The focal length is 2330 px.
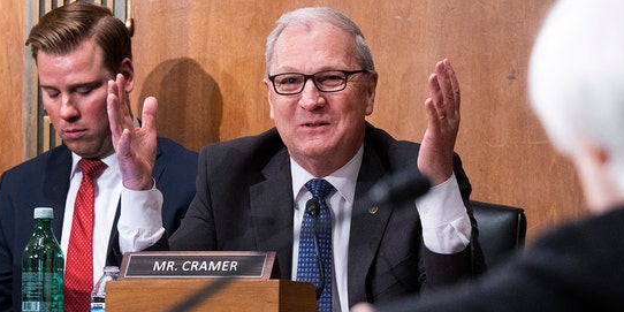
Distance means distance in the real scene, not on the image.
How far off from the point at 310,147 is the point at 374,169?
18 cm

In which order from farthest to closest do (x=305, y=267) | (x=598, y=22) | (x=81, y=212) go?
(x=81, y=212) → (x=305, y=267) → (x=598, y=22)

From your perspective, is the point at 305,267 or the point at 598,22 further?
the point at 305,267

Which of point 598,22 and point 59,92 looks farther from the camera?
point 59,92

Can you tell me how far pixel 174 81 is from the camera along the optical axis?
7586 mm

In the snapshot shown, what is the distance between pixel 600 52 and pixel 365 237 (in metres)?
3.86

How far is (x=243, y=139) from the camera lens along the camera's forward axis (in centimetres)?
605

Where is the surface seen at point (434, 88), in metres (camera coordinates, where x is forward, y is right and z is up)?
(4.98, 0.26, 0.14)

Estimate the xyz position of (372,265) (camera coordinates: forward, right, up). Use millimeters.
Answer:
(5338, 138, -250)

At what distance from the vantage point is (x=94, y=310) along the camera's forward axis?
16.9 feet

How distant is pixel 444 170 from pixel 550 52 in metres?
3.42

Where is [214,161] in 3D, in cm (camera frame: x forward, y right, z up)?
(593, -25, -1)

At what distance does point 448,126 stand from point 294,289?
722 mm

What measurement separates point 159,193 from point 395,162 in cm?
61

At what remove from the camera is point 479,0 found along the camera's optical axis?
710cm

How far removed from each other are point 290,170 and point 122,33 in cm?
137

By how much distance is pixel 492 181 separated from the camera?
7.03m

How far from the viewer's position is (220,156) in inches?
234

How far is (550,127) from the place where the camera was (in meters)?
1.68

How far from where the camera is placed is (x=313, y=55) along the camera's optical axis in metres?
5.81

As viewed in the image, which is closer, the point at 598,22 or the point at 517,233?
the point at 598,22

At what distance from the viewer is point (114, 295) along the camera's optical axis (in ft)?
14.7

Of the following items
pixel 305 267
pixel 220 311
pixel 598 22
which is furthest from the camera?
pixel 305 267
